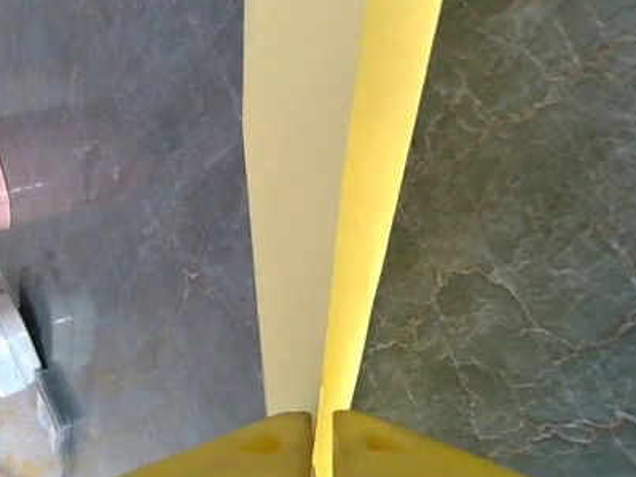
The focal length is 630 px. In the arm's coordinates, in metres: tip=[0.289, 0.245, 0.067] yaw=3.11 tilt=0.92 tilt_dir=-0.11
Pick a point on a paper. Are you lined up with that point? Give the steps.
Paper: pixel (340, 133)
Going straight down, the gripper lands at: (530, 326)
Error right in the picture: about -0.054 m
Error up in the picture: about 0.028 m
Picture right, in the arm's axes = (cos(yaw), sin(yaw)) = (cos(3.11), sin(3.11)) = (-1.000, 0.032)
Picture up, in the arm's axes = (-sin(yaw), cos(yaw)) = (-0.032, -1.000)
Move = error right * picture right + error up * picture up = -0.054 * (-1.000, 0.032) + 0.028 * (-0.032, -1.000) = (0.053, -0.030) m
Goal = tip + move = (0.289, 0.245) + (0.053, -0.030) = (0.342, 0.215) m
Distance to move = sqrt(0.053^2 + (-0.030)^2) = 0.061 m
Lined up (within 0.02 m)? 0.061 >= 0.02, so no
